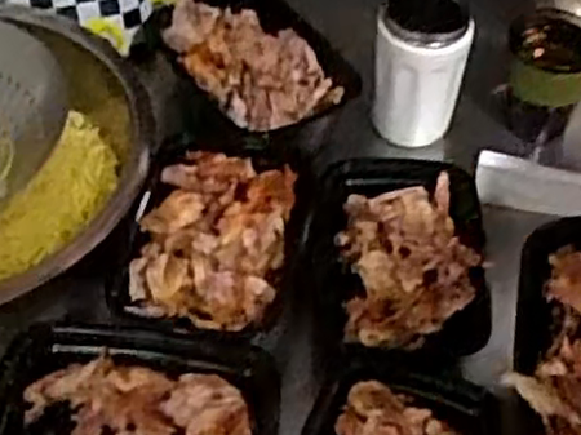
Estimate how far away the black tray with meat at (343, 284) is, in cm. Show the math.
Edge pixels: (406, 158), (406, 361)
Physical span: about 17.3 cm
Span in pixels = 361 - 158 = 203 px
Focal length: about 970 px
Depth = focal length * physical span / span in pixels = 970 * 17.3 / 203 = 82.7 cm
